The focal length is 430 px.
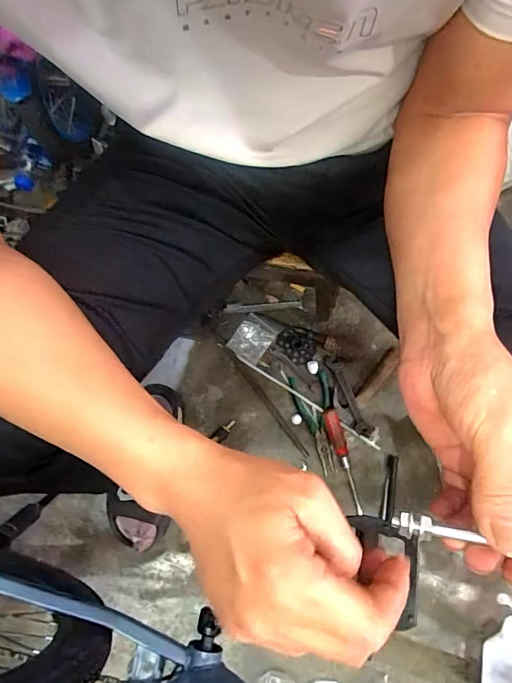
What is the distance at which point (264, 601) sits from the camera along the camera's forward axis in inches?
7.70

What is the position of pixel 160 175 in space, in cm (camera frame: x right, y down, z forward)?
(-9.0, -15.7, 40.8)

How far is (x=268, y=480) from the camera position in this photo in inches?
8.92

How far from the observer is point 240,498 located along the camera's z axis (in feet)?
0.725

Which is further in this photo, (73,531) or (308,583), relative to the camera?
(73,531)

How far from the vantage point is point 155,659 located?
47.4 centimetres

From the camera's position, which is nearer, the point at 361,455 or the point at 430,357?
the point at 430,357

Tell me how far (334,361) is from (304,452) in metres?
0.181

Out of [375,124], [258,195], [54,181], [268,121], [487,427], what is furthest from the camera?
[54,181]

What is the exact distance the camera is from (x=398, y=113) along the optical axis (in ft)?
1.291

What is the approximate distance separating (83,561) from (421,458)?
642 mm

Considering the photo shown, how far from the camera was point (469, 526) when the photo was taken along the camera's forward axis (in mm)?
250

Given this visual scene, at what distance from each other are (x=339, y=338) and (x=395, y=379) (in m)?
0.129

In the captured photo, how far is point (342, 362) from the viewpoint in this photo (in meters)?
0.827

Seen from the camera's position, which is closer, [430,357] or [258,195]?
[430,357]

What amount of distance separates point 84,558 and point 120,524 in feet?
0.396

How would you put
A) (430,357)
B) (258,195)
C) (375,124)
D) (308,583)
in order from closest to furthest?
(308,583), (430,357), (375,124), (258,195)

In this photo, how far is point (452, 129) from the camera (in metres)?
0.337

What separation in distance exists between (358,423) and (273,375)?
17.9cm

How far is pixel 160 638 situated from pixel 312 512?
38.4cm

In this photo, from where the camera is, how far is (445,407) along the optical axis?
24.9cm

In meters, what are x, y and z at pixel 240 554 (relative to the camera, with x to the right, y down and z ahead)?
(-0.007, 0.101, 0.204)

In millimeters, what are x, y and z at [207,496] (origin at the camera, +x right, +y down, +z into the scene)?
(-26, 82, 229)
